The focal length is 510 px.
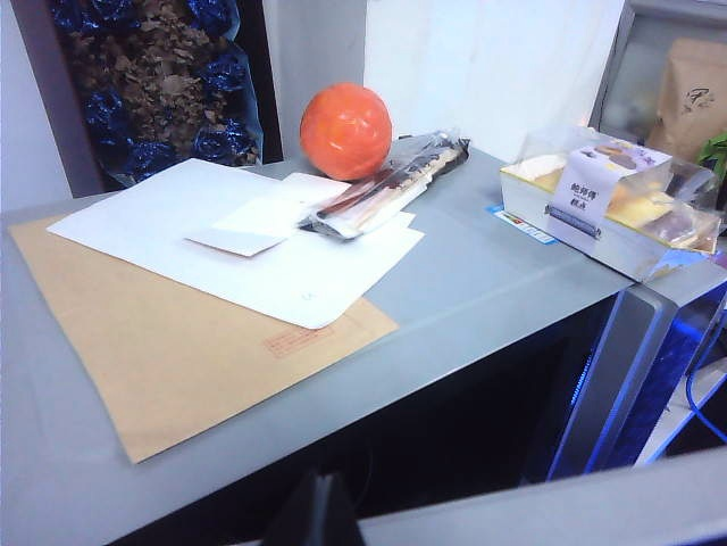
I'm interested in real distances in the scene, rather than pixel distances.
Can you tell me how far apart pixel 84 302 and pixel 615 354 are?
324mm

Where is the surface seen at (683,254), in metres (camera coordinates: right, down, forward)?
(0.189, -0.012, 0.316)

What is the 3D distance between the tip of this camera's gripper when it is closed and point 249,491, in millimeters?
128

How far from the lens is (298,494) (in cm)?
8.5

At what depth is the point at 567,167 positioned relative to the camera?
0.34 metres

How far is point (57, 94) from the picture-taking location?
1.553 ft

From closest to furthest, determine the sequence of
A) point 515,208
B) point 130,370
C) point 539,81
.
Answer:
1. point 130,370
2. point 515,208
3. point 539,81

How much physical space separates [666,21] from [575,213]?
868mm

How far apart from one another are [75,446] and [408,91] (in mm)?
584

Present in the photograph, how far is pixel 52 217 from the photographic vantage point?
1.154 feet

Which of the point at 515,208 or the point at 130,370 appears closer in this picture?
the point at 130,370

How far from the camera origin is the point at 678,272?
13.58 inches

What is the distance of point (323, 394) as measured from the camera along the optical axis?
23.9cm

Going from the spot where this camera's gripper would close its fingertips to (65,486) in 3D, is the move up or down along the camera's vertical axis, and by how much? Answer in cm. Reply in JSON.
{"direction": "down", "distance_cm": 4.1}

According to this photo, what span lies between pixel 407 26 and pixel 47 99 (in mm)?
396

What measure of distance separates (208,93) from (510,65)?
46.0 centimetres

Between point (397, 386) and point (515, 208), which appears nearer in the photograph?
point (397, 386)

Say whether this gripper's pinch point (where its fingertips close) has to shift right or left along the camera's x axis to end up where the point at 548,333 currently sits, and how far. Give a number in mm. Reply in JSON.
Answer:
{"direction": "right", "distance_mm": 109}

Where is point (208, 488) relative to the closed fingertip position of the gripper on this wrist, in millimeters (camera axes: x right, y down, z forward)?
(-54, 44, 103)

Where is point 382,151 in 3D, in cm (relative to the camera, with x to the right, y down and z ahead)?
(0.7, -9.6, 40.5)

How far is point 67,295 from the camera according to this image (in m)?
0.28

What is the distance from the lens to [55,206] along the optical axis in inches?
14.38

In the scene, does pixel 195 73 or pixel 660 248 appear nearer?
pixel 660 248

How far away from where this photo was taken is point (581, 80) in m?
0.92

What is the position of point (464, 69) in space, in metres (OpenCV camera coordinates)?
(0.126, -0.284, 0.722)

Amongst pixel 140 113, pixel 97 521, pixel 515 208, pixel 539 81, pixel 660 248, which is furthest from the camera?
pixel 539 81

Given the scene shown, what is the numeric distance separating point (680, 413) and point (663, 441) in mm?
60
